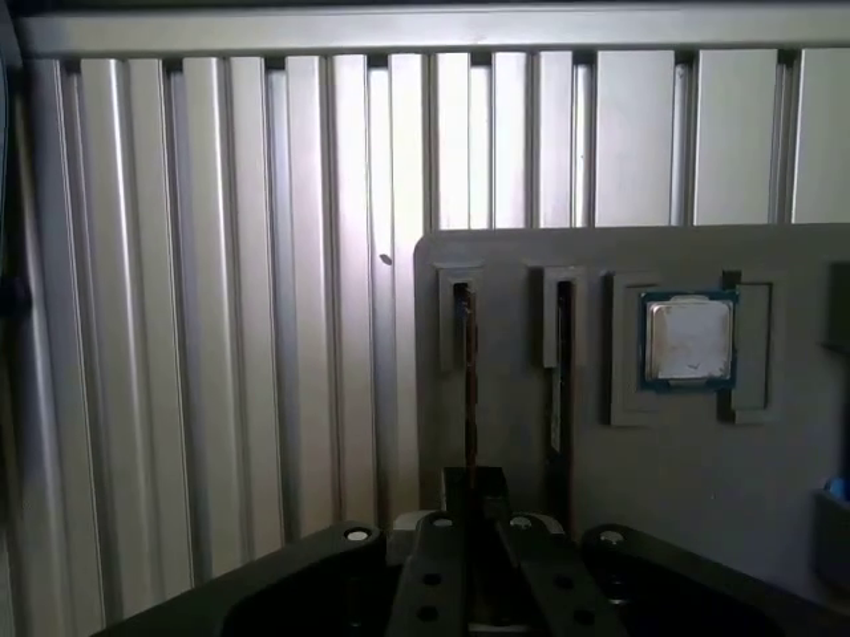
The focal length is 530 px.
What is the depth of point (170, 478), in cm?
21.7
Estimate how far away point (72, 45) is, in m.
0.201
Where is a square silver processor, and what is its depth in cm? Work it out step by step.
Position in the image: (688, 328)
Edges: (645, 338), (733, 339)
Size in the image = √((733 - 645)² + (339 - 338)²) = 88 px
Physical size ≈ 3.3 cm
Depth = focal length · physical size / size in the image = 530 · 3.3 / 88 = 19.9 cm
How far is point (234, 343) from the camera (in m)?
0.212
